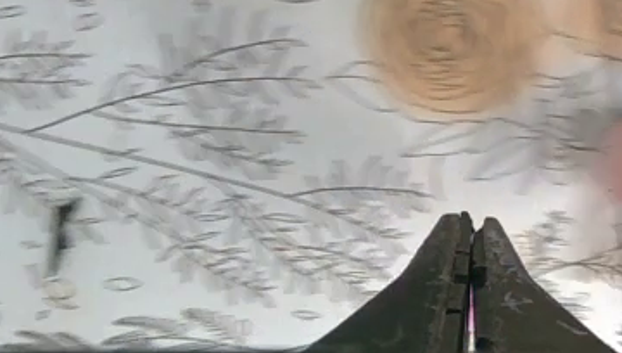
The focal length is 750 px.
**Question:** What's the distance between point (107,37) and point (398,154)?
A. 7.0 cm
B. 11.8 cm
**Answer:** A

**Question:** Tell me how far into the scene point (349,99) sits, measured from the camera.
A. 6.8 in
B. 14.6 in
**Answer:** A

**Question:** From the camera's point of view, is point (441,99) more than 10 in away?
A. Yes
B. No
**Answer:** B

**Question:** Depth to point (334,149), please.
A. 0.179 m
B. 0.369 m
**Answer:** A

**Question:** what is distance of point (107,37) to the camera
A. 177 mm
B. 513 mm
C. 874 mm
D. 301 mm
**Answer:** A

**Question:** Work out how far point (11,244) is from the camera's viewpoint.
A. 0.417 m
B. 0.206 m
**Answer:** B

